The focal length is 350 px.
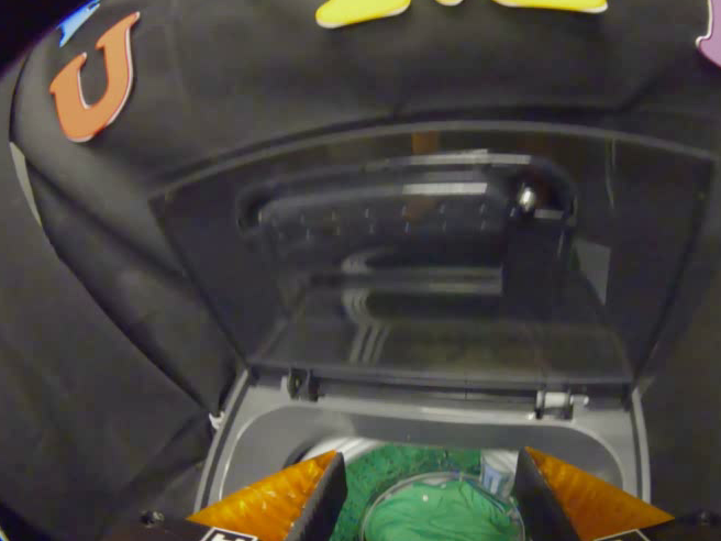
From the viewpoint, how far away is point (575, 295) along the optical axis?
0.185 m

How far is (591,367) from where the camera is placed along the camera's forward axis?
20.9 cm

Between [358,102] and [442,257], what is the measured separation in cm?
34.0

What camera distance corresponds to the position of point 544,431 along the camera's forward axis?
0.215m

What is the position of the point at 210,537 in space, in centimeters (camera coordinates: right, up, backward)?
(-4.9, -7.9, -6.3)

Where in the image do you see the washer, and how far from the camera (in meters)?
(429, 426), 0.247 meters

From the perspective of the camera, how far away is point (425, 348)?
0.247 m

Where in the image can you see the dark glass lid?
(429, 260)

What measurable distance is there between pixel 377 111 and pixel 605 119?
310 mm

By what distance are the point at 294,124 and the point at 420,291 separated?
0.374 m

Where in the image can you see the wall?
(55, 357)

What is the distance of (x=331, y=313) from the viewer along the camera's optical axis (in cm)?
25.0

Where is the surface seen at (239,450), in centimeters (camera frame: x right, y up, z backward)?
(-11.9, -17.4, -26.5)

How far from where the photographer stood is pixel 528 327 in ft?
0.695

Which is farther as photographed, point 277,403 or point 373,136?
point 277,403

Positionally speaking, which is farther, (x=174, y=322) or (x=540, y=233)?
(x=174, y=322)

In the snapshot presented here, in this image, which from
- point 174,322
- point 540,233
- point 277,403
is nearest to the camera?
point 540,233

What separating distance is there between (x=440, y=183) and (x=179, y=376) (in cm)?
98.0

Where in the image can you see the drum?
[439, 536]

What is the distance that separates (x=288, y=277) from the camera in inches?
9.39

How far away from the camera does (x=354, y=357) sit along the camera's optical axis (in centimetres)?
27.5
